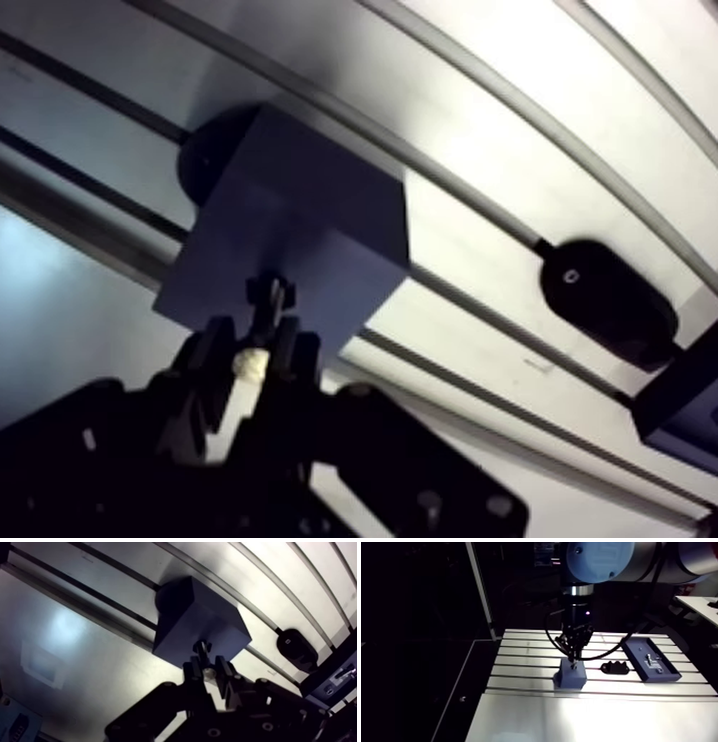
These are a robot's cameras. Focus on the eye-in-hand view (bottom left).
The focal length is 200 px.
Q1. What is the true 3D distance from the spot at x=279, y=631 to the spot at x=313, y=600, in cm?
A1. About 7cm

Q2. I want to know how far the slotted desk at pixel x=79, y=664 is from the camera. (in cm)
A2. About 31cm

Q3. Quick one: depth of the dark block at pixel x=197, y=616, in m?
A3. About 0.18m

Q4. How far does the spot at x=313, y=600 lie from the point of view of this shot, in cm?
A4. About 23cm

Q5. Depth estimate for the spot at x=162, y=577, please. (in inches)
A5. About 9in

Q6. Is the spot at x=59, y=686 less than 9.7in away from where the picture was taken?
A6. No

